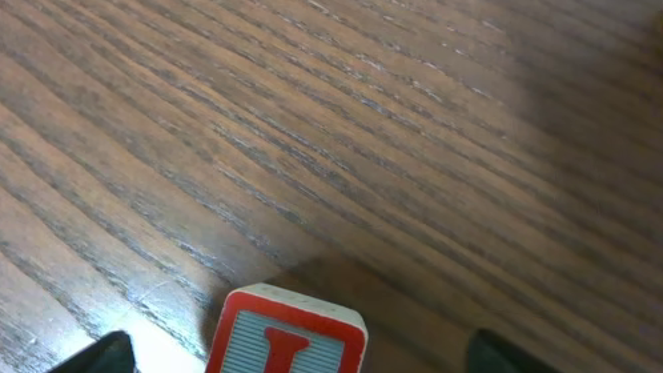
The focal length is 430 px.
| the point at (333,244) depth from viewpoint | 117mm |
| range the point at (325,81) to the point at (333,244) | 46mm |
| the point at (539,11) / the point at (589,303) distance | 80mm |
| distance the point at (173,123) to the point at (69,371) | 74mm |
| camera proximity the point at (325,81) vs the point at (69,371) | the point at (69,371) |
